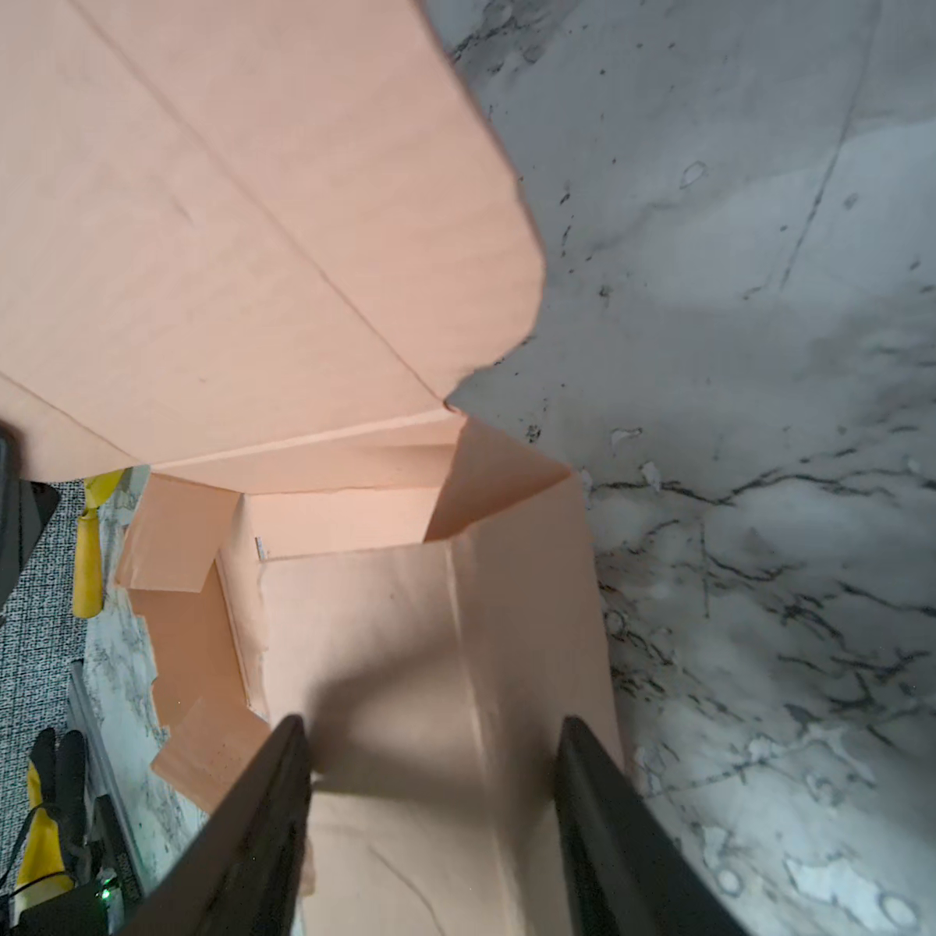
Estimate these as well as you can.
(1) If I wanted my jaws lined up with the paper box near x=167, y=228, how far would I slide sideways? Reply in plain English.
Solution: Taken left-right from the claw, the paper box near x=167, y=228 is located 3.8 cm left.
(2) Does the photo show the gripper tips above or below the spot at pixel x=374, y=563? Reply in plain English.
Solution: The gripper tips appear below the spot at pixel x=374, y=563 in the photo.
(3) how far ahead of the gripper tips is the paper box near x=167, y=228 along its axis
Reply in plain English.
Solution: To be level with the paper box near x=167, y=228, the gripper must still advance 1.5 cm.
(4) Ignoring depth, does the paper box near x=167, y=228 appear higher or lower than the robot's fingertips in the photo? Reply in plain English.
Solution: In the photo, the paper box near x=167, y=228 appears higher than the robot's fingertips.
